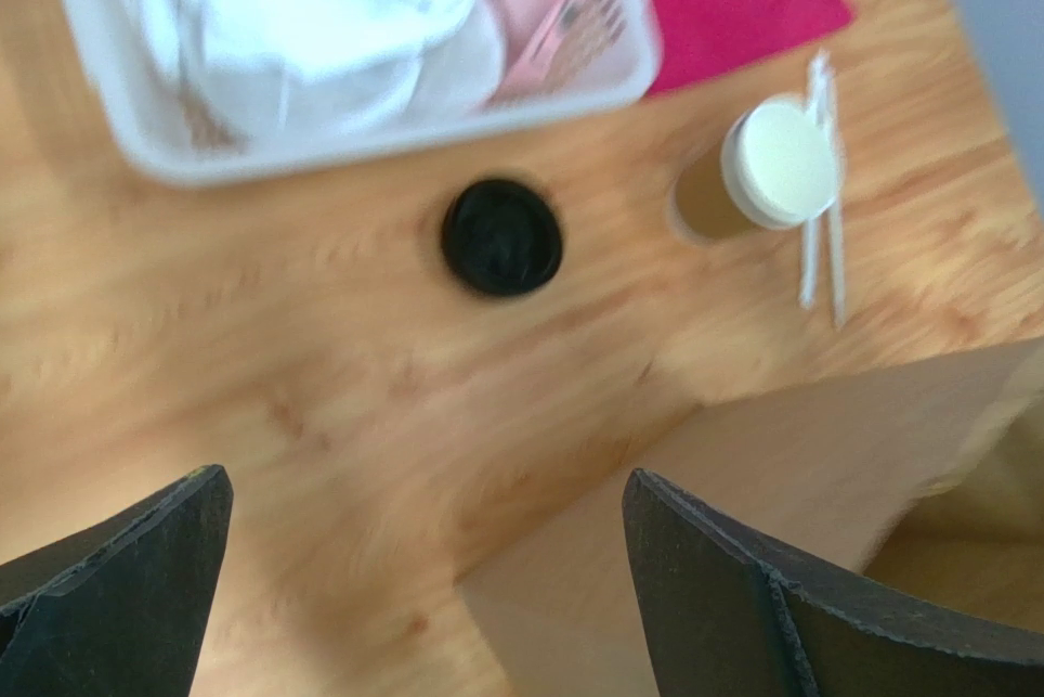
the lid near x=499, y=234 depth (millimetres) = 514
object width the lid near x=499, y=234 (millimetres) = 88
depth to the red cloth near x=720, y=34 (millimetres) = 603
